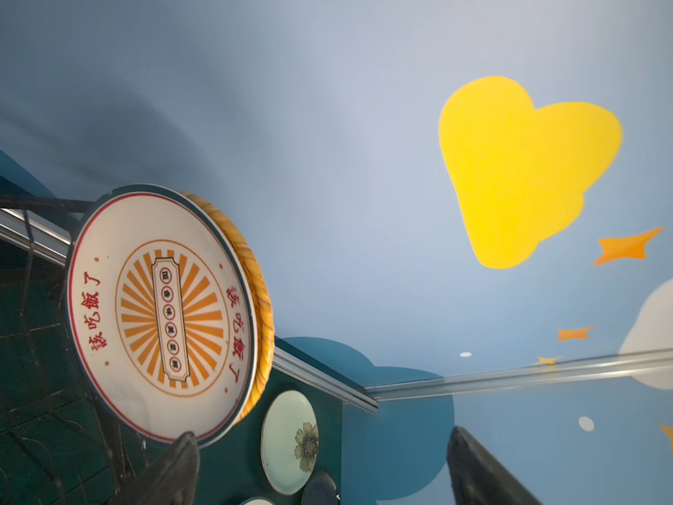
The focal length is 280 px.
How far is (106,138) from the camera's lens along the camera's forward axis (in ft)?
0.861

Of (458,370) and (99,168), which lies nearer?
(99,168)

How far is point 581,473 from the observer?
0.592 meters

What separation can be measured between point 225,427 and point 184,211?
13.8cm

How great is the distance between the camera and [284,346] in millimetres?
619

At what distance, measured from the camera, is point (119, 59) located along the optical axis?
217 mm

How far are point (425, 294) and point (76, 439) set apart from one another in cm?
51.7

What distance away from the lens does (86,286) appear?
0.706 ft

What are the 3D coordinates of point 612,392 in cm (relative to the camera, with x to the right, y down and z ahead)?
(61.9, 29.4, 64.1)

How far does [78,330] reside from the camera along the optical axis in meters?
0.216

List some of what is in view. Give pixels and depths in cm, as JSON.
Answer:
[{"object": "sunburst plate", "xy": [161, 314], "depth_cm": 21.1}, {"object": "orange woven plate", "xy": [260, 297], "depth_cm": 18.2}]

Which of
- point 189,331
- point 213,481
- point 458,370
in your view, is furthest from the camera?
point 458,370

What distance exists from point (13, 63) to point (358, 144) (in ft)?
0.906

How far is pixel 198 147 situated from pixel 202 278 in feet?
0.447

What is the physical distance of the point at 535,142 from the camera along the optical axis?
10.42 inches

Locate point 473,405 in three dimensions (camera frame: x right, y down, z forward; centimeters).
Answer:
(37.2, 39.0, 75.6)

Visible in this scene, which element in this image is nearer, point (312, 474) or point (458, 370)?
point (312, 474)

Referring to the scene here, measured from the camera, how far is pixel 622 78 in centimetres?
22.8
